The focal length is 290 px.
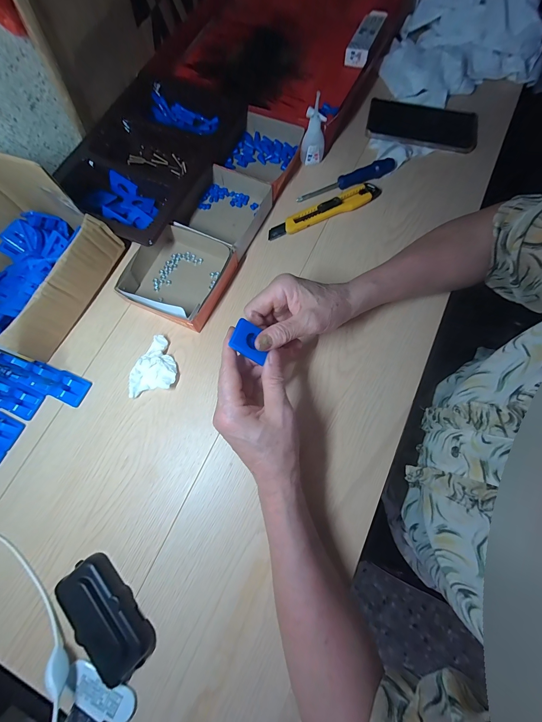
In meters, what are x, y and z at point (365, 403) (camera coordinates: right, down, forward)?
(0.114, 0.052, 0.349)

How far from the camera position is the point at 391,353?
373 millimetres

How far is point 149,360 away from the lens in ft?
1.16

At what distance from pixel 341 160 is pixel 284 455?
1.514 ft

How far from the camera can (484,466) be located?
261 millimetres

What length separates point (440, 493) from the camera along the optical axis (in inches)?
11.22

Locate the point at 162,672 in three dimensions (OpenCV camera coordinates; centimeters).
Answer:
(-10.5, 30.1, 28.1)

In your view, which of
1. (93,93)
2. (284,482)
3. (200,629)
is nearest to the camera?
(284,482)

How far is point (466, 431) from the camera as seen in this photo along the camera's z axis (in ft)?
0.97

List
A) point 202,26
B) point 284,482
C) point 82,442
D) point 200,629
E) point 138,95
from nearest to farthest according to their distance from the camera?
point 284,482 < point 200,629 < point 82,442 < point 138,95 < point 202,26

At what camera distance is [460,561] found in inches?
9.75

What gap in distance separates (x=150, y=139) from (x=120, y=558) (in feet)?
1.90

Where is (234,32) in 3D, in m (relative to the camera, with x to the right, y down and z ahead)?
(-0.070, -0.627, 0.553)

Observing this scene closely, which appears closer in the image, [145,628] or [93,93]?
[145,628]

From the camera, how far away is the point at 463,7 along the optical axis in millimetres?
470

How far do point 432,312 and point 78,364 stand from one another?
1.538ft

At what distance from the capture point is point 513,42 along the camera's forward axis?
1.534 feet

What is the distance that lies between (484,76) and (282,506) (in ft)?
2.42

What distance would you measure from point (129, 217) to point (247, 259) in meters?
0.18

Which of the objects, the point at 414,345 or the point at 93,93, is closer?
the point at 414,345

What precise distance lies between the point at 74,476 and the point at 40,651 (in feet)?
0.56

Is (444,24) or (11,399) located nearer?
(11,399)

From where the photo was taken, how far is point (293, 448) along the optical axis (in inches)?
10.65
